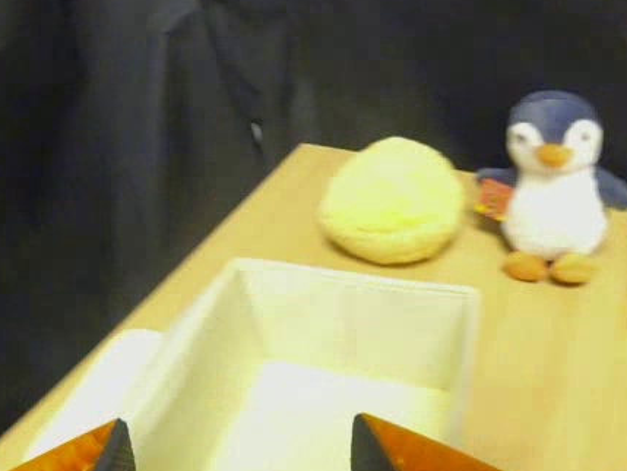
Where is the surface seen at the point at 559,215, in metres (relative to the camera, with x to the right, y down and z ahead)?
(0.287, -0.025, 0.504)

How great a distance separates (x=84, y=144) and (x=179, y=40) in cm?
32.1

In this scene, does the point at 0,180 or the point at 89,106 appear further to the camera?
the point at 89,106

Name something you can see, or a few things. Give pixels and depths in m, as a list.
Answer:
- penguin plush (553, 190): 0.503 m
- worktop (569, 388): 0.398 m

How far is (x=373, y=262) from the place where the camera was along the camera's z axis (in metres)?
0.572

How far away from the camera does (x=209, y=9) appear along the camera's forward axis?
2.988 ft

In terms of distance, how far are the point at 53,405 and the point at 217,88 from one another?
84.9 centimetres

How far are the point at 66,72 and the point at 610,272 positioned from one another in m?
0.947

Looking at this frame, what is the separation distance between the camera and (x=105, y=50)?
0.809 m

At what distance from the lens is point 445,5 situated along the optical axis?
2.257 ft

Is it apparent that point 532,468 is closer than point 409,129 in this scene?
Yes

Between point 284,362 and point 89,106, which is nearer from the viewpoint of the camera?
point 284,362

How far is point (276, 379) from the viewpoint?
43.9 cm

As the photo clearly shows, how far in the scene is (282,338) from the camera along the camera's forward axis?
43.1 cm

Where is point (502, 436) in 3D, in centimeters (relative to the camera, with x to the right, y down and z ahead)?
(17.7, 20.3, 37.3)

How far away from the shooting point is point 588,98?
64.5 centimetres

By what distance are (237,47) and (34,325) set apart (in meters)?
0.831

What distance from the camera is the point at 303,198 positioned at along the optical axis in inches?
27.29
